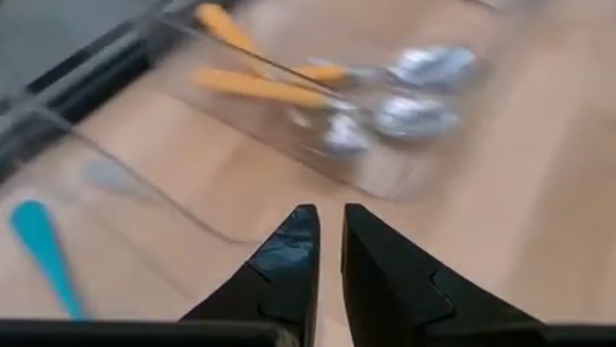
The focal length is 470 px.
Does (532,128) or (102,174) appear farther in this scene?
(532,128)

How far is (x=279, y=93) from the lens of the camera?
0.333 meters

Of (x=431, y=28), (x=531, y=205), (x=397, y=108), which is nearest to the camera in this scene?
(x=531, y=205)

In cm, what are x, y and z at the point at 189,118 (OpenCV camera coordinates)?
(-8.9, -4.1, 34.5)

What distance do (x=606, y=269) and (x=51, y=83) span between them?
38.9 cm

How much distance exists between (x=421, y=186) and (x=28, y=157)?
268 mm

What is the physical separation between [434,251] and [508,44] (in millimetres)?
223

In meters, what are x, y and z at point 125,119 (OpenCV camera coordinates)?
(-0.137, -0.040, 0.342)

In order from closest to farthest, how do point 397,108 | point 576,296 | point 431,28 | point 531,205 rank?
point 576,296 < point 531,205 < point 397,108 < point 431,28

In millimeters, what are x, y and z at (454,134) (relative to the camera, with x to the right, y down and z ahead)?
(104, -28, 341)

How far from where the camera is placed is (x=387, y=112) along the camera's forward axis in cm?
34.4

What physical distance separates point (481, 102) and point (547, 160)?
0.064m

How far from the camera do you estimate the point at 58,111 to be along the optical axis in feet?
1.078

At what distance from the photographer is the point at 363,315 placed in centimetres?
9.0

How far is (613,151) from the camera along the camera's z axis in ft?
1.098

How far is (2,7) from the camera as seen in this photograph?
1908 millimetres

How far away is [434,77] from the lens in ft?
1.156

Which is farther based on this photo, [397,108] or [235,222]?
[397,108]

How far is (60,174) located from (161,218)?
8.3 cm

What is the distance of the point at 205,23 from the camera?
37.7 centimetres

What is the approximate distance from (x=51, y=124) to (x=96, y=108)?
35 millimetres

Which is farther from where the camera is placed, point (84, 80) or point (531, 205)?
point (84, 80)

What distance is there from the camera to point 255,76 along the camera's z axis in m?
0.350
